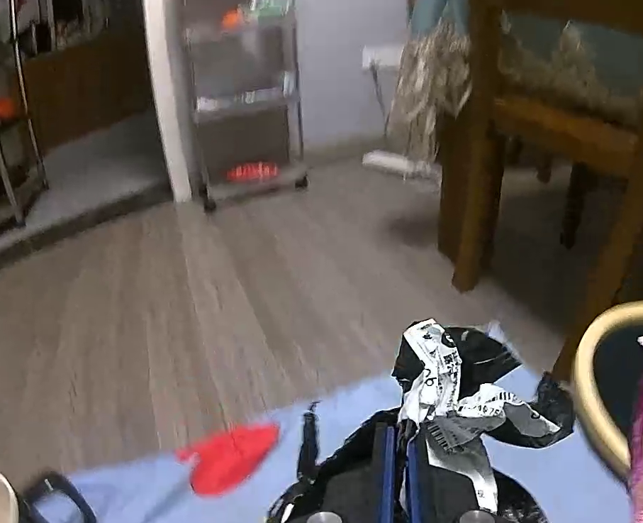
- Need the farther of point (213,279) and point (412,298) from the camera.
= point (213,279)
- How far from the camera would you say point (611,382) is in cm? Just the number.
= 33.3
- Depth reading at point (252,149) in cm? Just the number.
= 144.4
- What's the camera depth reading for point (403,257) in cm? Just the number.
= 100.9
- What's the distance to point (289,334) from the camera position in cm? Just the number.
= 81.6
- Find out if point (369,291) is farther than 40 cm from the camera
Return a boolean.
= True
